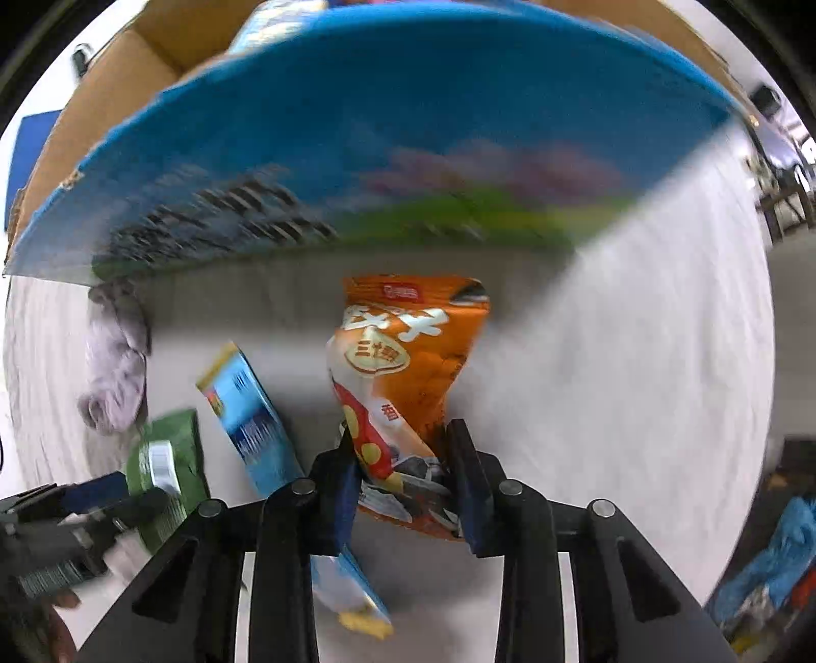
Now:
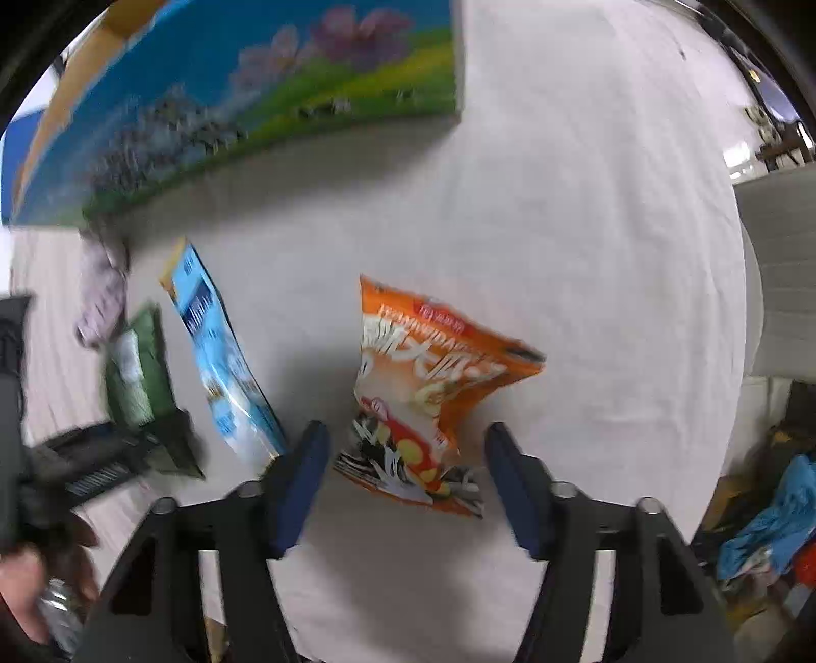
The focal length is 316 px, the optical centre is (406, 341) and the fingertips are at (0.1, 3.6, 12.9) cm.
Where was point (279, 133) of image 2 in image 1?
[376, 240]
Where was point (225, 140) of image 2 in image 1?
[305, 236]
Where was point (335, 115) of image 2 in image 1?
[457, 237]
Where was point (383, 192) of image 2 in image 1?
[498, 338]
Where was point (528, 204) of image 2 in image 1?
[632, 361]
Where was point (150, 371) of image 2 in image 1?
[190, 488]
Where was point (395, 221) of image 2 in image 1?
[510, 378]
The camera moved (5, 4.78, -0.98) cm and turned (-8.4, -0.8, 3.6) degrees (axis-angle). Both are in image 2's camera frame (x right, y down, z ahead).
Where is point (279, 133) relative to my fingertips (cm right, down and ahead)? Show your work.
Match in image 1: (376, 240)
Lens distortion: too large to triangulate
Depth by eye ~ 12.2 cm
Right of the camera ~ -6.3 cm
Down from the camera ~ -10.3 cm
From the fingertips = (right, down, depth) - fingertips = (-6.3, -10.3, 12.2) - (0.1, 3.6, 12.9) = (-6.4, -13.9, -0.7) cm
Is that point where the fingertips would close? no
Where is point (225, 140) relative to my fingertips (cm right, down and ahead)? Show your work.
Match in image 1: (305, 236)
Lens distortion: too large to triangulate
Depth by eye ~ 11.2 cm
Right of the camera ~ -8.9 cm
Down from the camera ~ -9.9 cm
From the fingertips = (right, down, depth) - fingertips = (-8.9, -9.9, 11.2) - (0.1, 3.6, 12.9) = (-9.0, -13.5, -1.7) cm
Is that point where the fingertips would close? no
